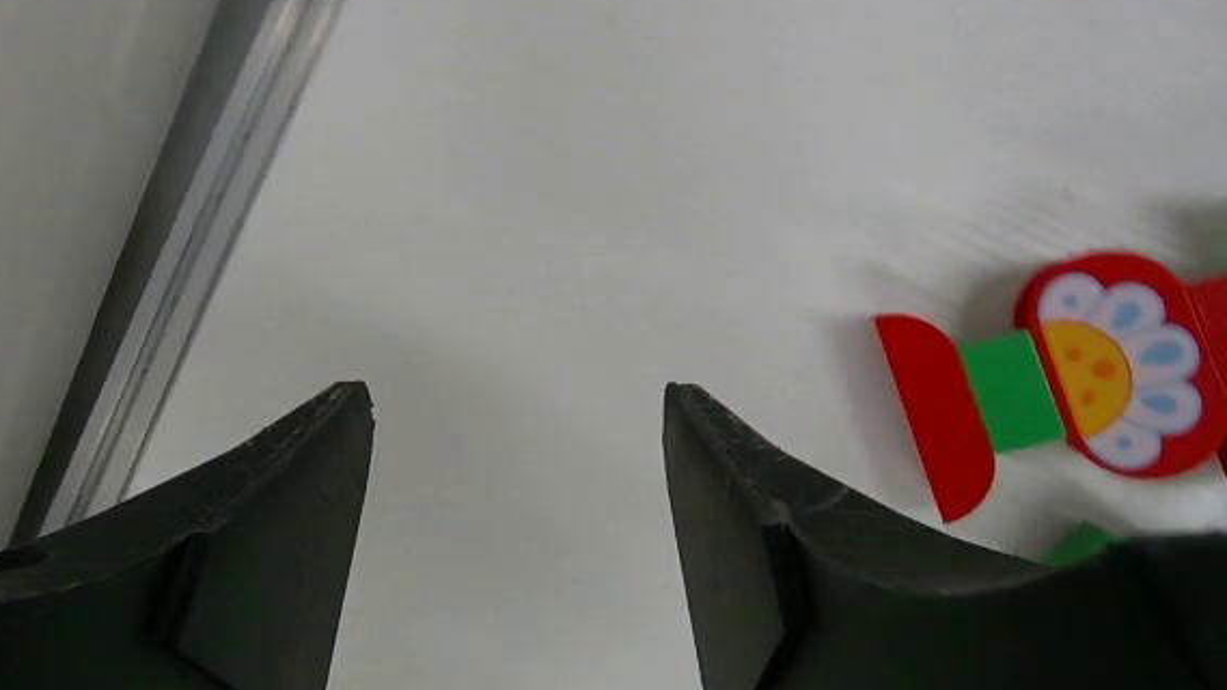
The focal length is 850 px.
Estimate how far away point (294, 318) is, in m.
0.325
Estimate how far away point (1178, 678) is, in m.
0.033
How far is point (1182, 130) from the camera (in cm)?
25.9
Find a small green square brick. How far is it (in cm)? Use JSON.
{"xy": [1003, 365], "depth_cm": 23.5}
